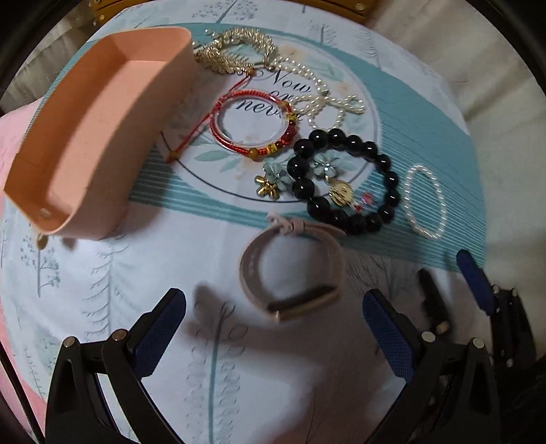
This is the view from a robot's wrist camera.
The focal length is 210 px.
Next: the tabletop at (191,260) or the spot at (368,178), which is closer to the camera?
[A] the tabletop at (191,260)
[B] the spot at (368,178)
[A]
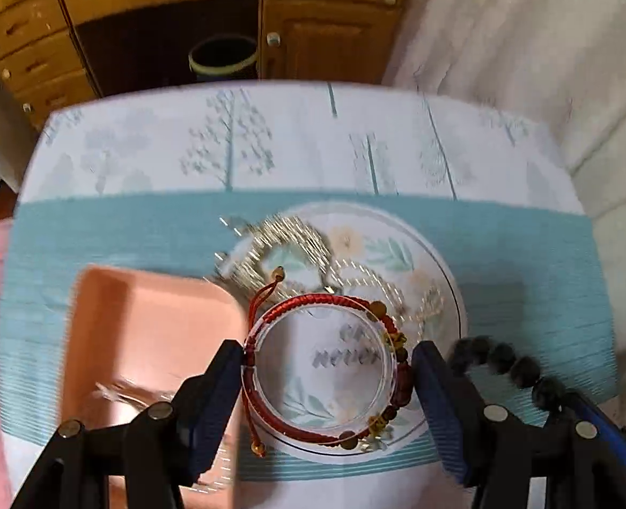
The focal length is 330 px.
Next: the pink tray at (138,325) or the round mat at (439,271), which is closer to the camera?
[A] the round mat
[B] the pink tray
[B]
